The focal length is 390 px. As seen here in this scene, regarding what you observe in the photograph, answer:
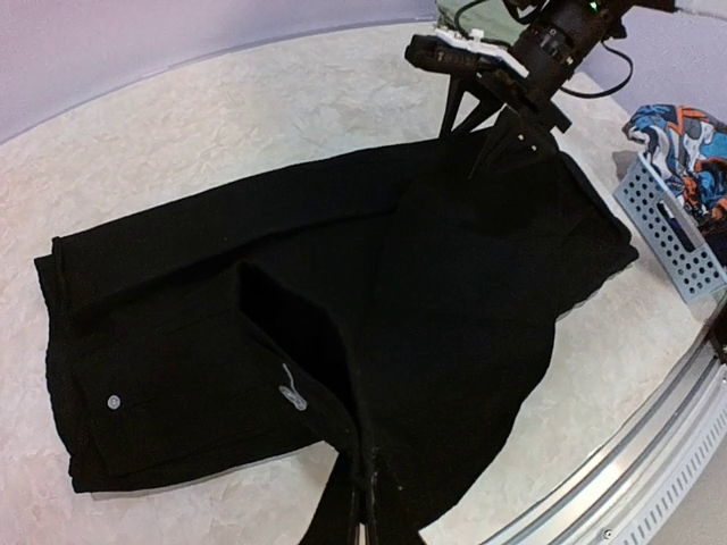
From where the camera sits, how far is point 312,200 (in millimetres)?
374

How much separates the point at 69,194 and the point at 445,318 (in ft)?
1.480

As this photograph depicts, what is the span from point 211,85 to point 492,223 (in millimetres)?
420

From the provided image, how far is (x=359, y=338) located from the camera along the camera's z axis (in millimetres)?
315

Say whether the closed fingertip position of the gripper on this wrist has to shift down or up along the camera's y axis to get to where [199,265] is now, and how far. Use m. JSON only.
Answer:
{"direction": "up", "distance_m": 0.054}

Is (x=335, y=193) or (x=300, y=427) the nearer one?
(x=300, y=427)

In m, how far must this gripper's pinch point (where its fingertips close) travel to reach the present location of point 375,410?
0.206

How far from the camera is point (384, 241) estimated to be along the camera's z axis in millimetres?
362

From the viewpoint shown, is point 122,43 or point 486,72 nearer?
point 486,72

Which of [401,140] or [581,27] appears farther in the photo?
[401,140]

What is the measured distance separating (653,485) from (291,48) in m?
0.757

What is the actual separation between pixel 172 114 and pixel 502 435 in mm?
534

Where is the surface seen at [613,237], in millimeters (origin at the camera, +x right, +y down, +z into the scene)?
(309, -35, 402)

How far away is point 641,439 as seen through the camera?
0.299m

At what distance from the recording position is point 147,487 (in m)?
0.232

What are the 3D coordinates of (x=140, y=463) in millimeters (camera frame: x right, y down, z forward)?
(-169, 151, 237)

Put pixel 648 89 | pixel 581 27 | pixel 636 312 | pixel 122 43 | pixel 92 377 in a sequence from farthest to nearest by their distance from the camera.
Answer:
1. pixel 648 89
2. pixel 122 43
3. pixel 636 312
4. pixel 92 377
5. pixel 581 27

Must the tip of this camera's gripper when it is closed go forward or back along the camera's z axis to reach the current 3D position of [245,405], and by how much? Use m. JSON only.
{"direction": "forward", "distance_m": 0.186}

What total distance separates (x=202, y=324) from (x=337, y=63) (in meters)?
0.433

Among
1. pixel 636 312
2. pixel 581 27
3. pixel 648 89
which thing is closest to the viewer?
pixel 581 27

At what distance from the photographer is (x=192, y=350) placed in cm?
29.4

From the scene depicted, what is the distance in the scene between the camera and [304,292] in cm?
32.9

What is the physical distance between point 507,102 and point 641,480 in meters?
0.386

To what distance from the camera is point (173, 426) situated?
0.850 feet

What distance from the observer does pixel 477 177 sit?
1.074ft

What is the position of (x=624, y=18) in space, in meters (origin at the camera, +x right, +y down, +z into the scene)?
(0.525, -0.494, 0.535)

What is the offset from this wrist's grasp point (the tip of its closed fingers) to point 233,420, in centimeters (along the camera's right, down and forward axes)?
(-9.8, 6.6, 17.9)
